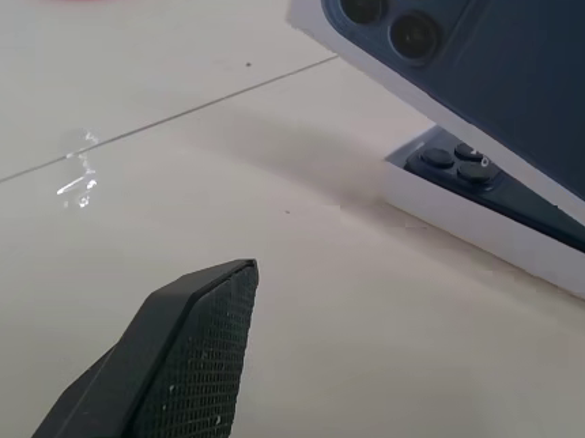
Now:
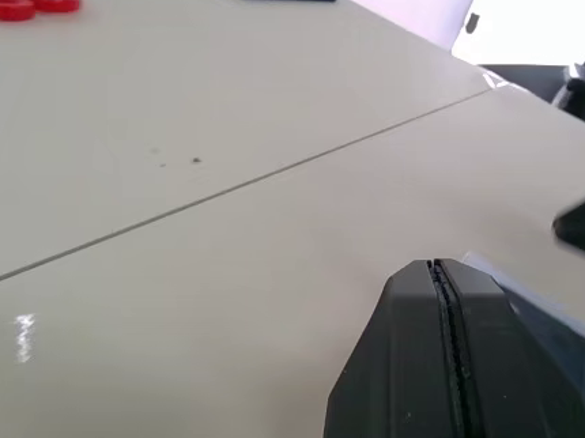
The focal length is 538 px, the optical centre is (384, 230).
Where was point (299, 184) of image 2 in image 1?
[328, 72]
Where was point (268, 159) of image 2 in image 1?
[302, 60]
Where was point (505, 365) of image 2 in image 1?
on the gripper
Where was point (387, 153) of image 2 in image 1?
hidden
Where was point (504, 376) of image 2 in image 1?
on the gripper
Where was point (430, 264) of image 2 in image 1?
on the gripper
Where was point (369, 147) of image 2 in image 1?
hidden
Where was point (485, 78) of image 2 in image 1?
out of view
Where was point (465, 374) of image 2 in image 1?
on the gripper
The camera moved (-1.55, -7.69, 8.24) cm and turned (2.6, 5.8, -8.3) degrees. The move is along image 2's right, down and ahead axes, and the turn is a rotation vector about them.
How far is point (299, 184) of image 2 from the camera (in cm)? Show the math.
Same point in image 1: (328, 72)
Lens distortion: small
With the camera's turn undone = (328, 72) rotated by (-2.6, -5.8, 8.3) degrees = (295, 86)
Parallax in y = 86 - 184 = -98 px
Pixels from centre = 86 - 230 = -144 px
Depth = (focal length * move down - pixels from centre * move ahead) / parallax = (538 * (-7.69) - (-144) * 8.24) / (-98) = (-4137.22 - (-1186.56)) / (-98) = -2950.66 / (-98) = 30.1 cm
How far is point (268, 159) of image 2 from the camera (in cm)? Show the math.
Same point in image 1: (302, 60)
Lens distortion: small
With the camera's turn undone = (302, 60) rotated by (-2.6, -5.8, 8.3) degrees = (271, 70)
Parallax in y = 70 - 159 = -89 px
Pixels from centre = 70 - 230 = -160 px
Depth = (focal length * move down - pixels from centre * move ahead) / parallax = (538 * (-7.69) - (-160) * 8.24) / (-89) = (-4137.22 - (-1318.4)) / (-89) = -2818.82 / (-89) = 31.7 cm
